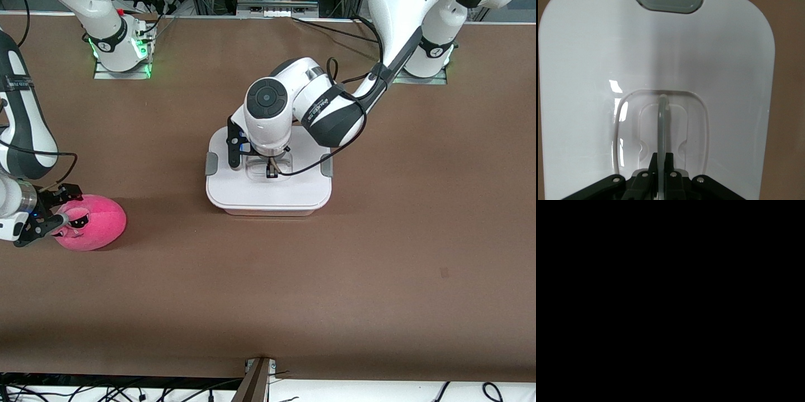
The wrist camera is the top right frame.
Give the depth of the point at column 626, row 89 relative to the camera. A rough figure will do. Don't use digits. one hundred seventy-nine millimetres
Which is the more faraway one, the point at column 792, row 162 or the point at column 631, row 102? the point at column 792, row 162
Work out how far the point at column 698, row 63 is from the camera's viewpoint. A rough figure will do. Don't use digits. one hundred eighty-four millimetres
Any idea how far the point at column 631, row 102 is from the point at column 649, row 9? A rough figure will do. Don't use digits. one hundred one millimetres
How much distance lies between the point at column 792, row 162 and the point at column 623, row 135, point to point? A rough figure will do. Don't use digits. three hundred ninety-nine millimetres
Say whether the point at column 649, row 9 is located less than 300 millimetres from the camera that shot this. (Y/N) Y
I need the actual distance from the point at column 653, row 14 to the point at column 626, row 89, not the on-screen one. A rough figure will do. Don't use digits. eighty-six millimetres
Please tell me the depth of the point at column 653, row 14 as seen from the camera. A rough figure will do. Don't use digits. one hundred seventy-two millimetres
